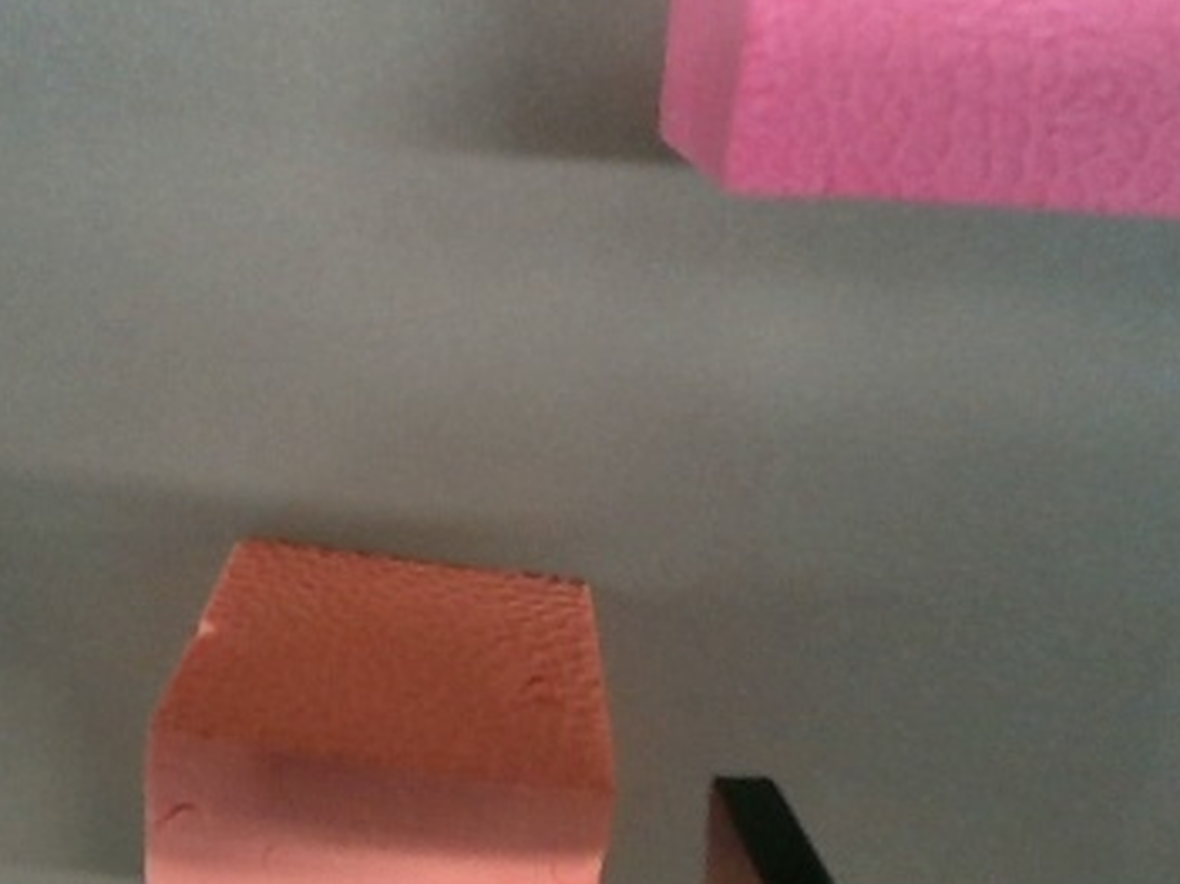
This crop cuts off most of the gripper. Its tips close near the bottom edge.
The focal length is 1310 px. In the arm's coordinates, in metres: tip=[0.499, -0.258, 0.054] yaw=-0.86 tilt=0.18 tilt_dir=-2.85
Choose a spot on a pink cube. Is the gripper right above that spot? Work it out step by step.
Pink cube: at (378, 805)
Going straight down, the gripper lands at: (327, 835)
Offset right in the image ≈ 0.007 m
Offset up in the image ≈ 0.005 m
Image right, in the arm's axes = (cos(yaw), sin(yaw)) = (cos(-0.86), sin(-0.86)) = (0.652, -0.758)
Image up, in the arm's axes = (-sin(yaw), cos(yaw)) = (0.758, 0.652)
Move = offset right · image right + offset up · image up = 0.007 · (0.652, -0.758) + 0.005 · (0.758, 0.652) = (0.008, -0.002) m
New position = tip + move = (0.499, -0.258) + (0.008, -0.002) = (0.507, -0.260) m
Length of the move = √(0.008² + (-0.002)²) = 0.008 m
Lined up (within 0.02 m)? 0.008 < 0.02, so yes
